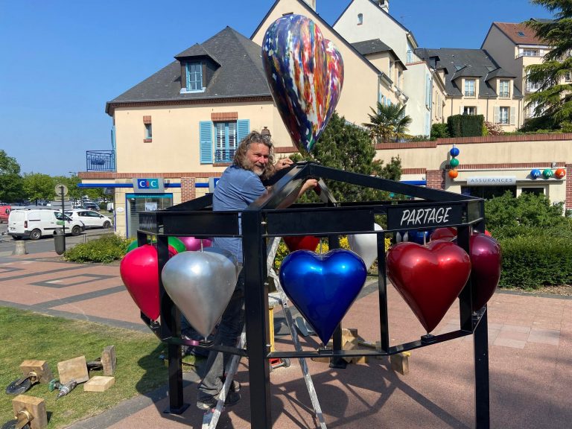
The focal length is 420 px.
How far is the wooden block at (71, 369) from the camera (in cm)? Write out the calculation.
Endpoints: (58, 374), (87, 368)
Actual size: about 28.6 cm
Apparent size = sqrt((87 - 58)^2 + (374 - 368)^2) = 30 px
Depth = focal length * actual size / apparent size = 420 * 28.6 / 30 = 400.4 cm
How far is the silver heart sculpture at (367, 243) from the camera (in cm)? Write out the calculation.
Endpoints: (376, 223), (367, 270)
Actual size: about 37.6 cm
Apparent size = sqrt((376 - 367)^2 + (270 - 223)^2) = 48 px
Depth = focal length * actual size / apparent size = 420 * 37.6 / 48 = 329.0 cm
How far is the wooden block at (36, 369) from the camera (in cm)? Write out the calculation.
Endpoints: (21, 363), (53, 377)
Actual size: about 34.2 cm
Apparent size = sqrt((53 - 21)^2 + (377 - 363)^2) = 35 px
Depth = focal length * actual size / apparent size = 420 * 34.2 / 35 = 410.4 cm
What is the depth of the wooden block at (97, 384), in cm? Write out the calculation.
Endpoints: (84, 384), (114, 384)
Actual size: about 27.8 cm
Apparent size = 114 - 84 = 30 px
Depth = focal length * actual size / apparent size = 420 * 27.8 / 30 = 389.2 cm
